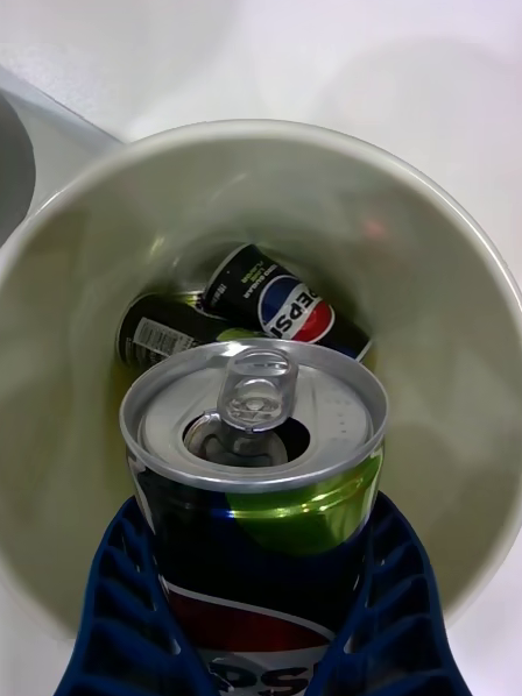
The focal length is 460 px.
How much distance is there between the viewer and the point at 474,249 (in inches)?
6.39

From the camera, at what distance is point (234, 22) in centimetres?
36.9

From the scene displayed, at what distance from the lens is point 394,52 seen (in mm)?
381

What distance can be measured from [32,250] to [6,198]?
20.2 cm

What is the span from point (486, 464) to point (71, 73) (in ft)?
1.321

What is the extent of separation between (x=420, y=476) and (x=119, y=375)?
0.612 feet

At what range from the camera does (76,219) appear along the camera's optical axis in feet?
0.547

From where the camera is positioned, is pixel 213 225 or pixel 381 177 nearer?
pixel 381 177

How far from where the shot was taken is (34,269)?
16.9 centimetres

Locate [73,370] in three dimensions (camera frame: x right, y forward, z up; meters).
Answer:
(-0.098, 0.239, -0.012)

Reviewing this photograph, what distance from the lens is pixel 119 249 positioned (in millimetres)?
218

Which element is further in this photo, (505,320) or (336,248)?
(336,248)

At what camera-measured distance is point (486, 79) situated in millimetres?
387

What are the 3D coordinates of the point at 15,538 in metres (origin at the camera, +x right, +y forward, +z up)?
(-0.089, 0.163, -0.069)

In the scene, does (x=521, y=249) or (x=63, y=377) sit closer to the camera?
(x=63, y=377)

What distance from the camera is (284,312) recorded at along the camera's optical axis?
28.3cm

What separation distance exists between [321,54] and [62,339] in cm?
32.2
